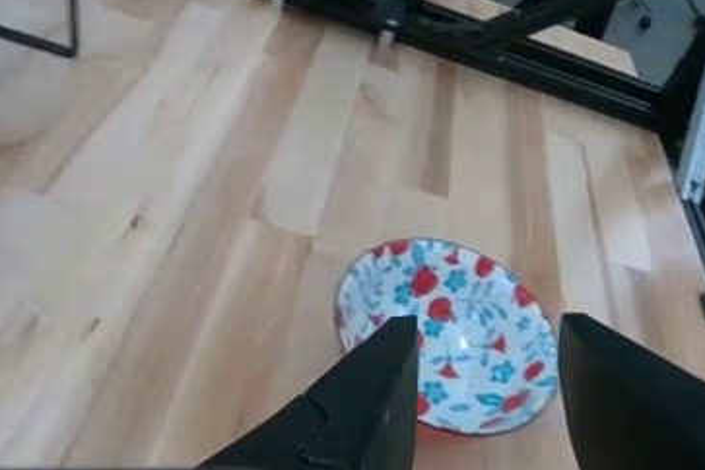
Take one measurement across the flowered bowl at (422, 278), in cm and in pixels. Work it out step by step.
True size ≈ 12.0 cm
Edge pixels: (366, 252), (537, 414)
Size in pixels = √((537 - 366)² + (414 - 252)²) = 236 px
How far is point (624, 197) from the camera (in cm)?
56.8
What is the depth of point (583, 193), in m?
0.550
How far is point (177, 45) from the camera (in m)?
0.502
